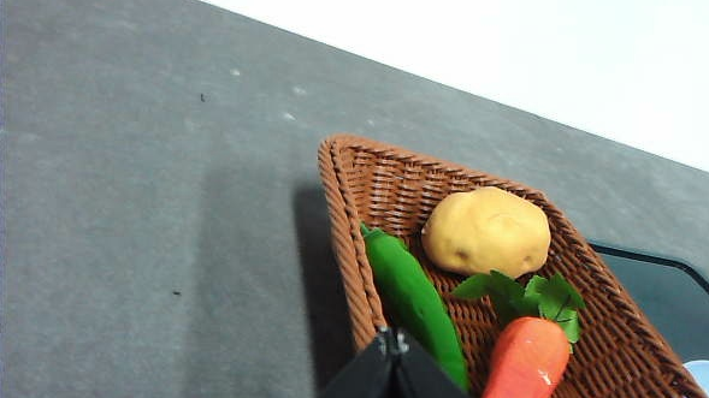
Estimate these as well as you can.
<question>How far laterally do the gripper fingers have to travel to be aligned with the basket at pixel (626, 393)?</question>
<answer>right by 13.2 cm</answer>
<question>How far must the fingertips go to be at the green pepper?</question>
<answer>16.2 cm</answer>
<question>How far is it, along the gripper's heading, from the fingertips to the basket?</question>
<answer>14.5 cm</answer>
